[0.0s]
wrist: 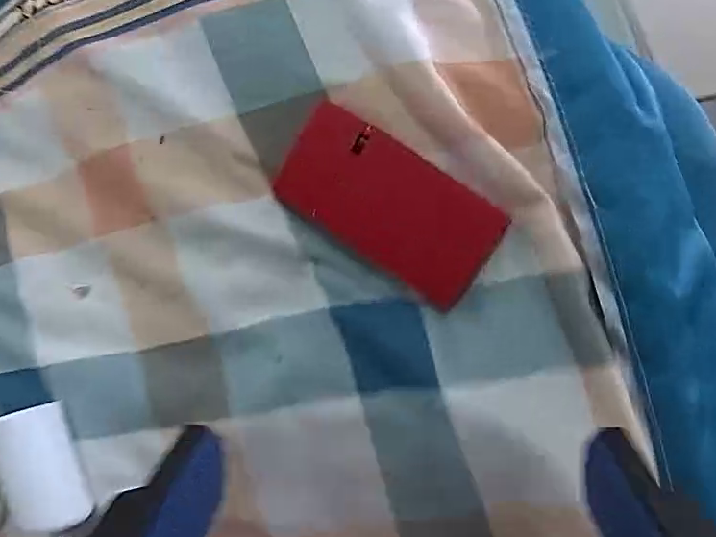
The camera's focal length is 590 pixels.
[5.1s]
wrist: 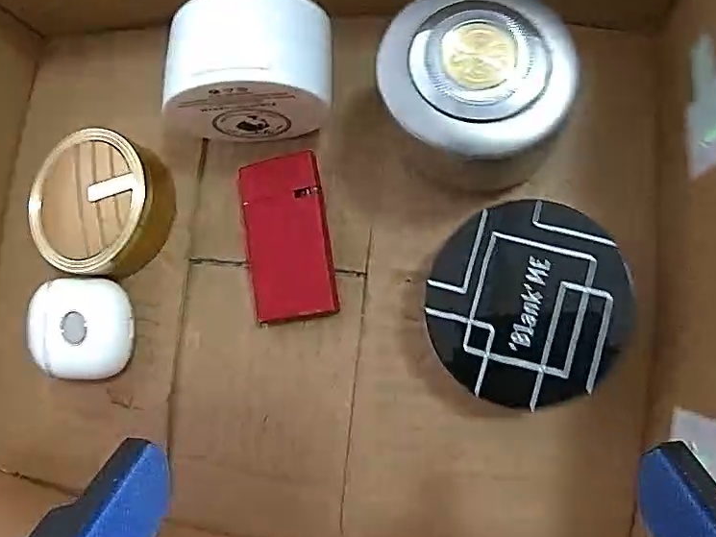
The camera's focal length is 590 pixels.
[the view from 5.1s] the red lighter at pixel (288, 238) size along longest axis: 0.069 meters
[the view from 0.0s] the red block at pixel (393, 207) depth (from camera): 0.166 meters
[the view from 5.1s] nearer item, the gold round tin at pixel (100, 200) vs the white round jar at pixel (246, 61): The white round jar
